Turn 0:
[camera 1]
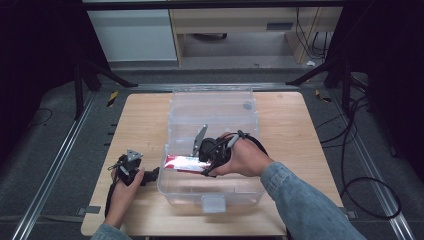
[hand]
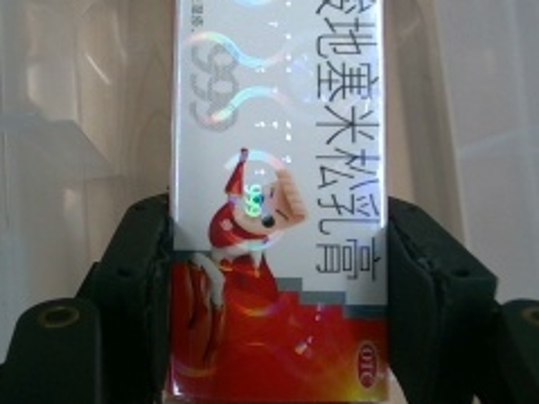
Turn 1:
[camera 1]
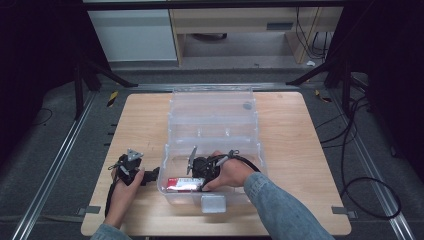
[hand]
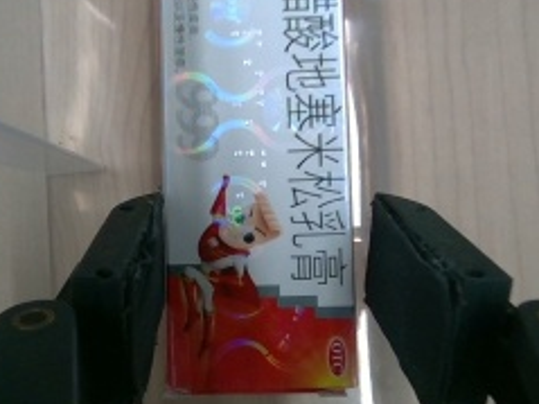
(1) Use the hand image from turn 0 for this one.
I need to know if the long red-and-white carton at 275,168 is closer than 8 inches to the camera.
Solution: Yes
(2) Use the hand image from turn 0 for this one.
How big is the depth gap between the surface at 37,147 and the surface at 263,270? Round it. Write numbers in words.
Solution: Five inches
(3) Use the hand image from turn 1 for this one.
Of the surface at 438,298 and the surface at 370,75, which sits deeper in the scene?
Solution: The surface at 370,75
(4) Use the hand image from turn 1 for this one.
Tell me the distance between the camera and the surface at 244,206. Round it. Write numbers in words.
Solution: Four inches
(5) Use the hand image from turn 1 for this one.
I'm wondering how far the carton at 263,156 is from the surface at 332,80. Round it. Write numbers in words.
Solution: One inch
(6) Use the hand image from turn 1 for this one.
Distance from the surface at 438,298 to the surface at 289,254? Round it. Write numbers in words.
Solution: One inch
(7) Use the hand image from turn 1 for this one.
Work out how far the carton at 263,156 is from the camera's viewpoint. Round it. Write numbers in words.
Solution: Four inches
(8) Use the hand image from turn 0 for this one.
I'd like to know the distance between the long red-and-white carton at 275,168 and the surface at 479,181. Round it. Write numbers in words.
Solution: Seven inches
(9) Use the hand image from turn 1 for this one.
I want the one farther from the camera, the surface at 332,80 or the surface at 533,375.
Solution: The surface at 332,80
